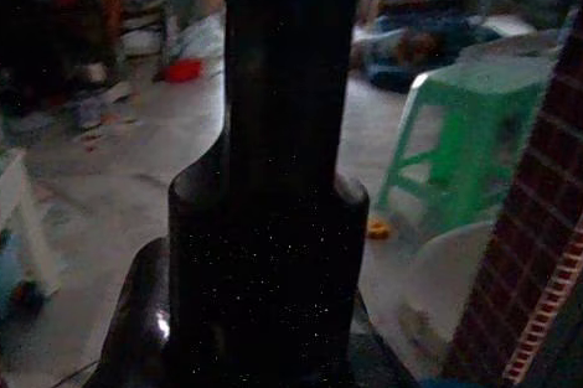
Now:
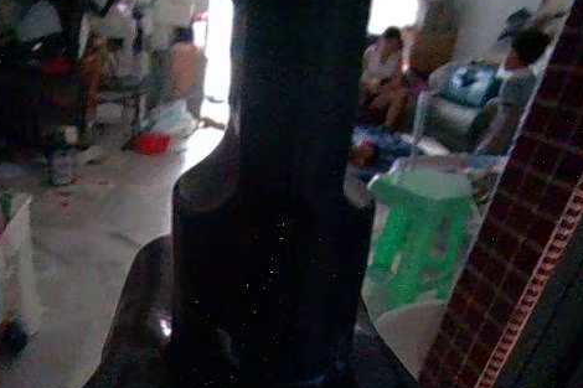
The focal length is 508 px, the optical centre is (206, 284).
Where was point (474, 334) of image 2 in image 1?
[524, 266]
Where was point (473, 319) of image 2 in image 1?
[522, 248]
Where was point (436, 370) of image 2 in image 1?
[480, 310]
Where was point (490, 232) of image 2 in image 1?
[543, 134]
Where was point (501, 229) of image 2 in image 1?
[557, 130]
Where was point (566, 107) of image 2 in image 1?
out of view
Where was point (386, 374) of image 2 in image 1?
on the gripper
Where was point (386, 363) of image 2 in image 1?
on the gripper
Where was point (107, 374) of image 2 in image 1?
on the gripper
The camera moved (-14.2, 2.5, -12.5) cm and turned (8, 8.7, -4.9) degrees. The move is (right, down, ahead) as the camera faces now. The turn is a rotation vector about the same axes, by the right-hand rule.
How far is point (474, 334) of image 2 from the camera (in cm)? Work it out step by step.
Match in image 1: (524, 266)
Lens distortion: small
With the camera's turn undone = (524, 266) rotated by (-8, -8.7, 4.9) degrees = (425, 358)
Parallax in x = 425 - 474 = -49 px
Pixels from centre = 425 - 206 = 219 px
Depth = (focal length * move right - pixels from centre * move ahead) / parallax = (508 * (-14.2) - 219 * (-12.5)) / (-49) = (-7213.6 - (-2737.5)) / (-49) = -4476.1 / (-49) = 91.3 cm
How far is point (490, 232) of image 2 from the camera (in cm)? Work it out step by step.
Match in image 1: (543, 134)
Lens distortion: small
With the camera's turn undone = (543, 134) rotated by (-8, -8.7, 4.9) degrees = (442, 240)
Parallax in x = 442 - 490 = -48 px
Pixels from centre = 442 - 206 = 236 px
Depth = (focal length * move right - pixels from centre * move ahead) / parallax = (508 * (-14.2) - 236 * (-12.5)) / (-48) = (-7213.6 - (-2950)) / (-48) = -4263.6 / (-48) = 88.8 cm
